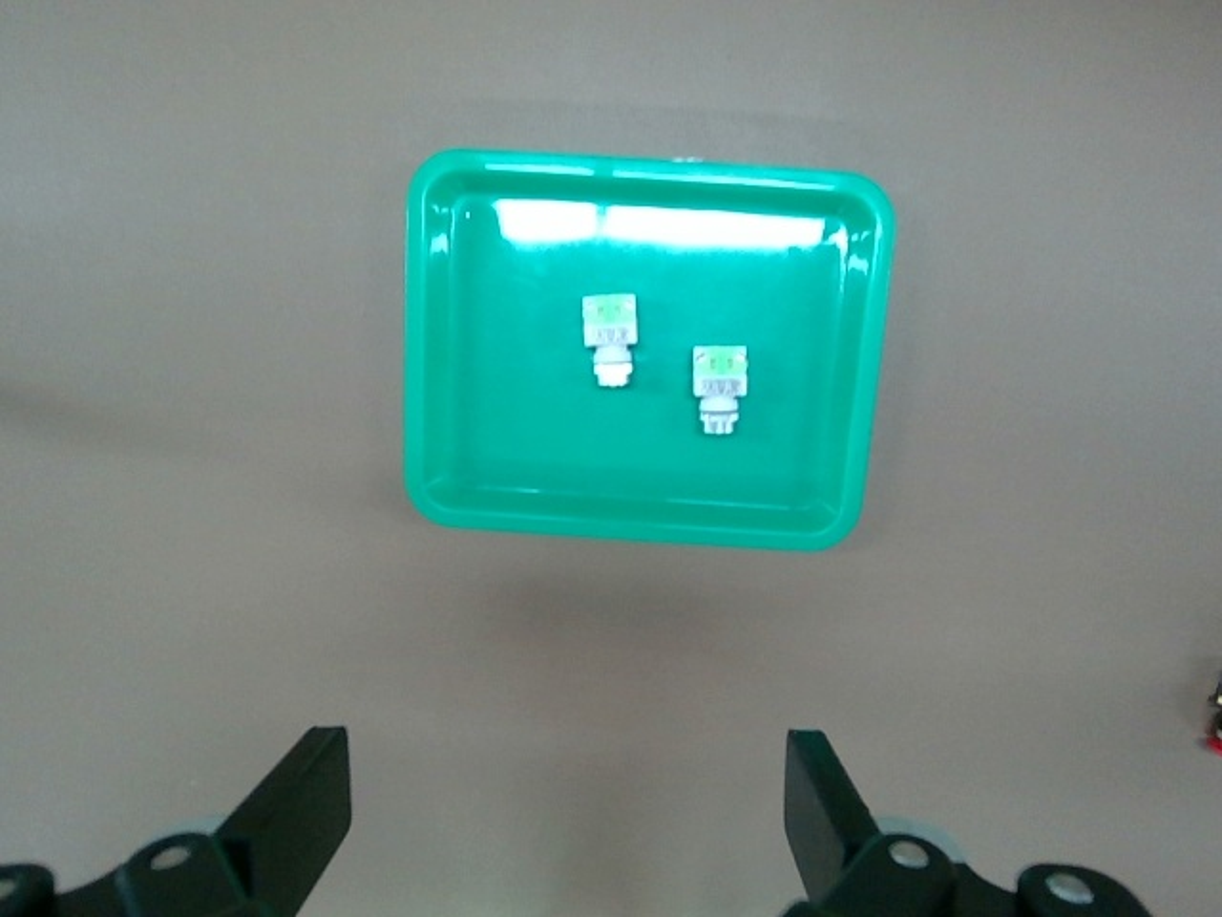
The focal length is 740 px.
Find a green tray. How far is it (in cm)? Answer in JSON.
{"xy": [757, 258], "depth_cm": 52.8}
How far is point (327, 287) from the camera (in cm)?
54.0
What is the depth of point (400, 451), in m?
0.56
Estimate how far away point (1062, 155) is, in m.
0.51
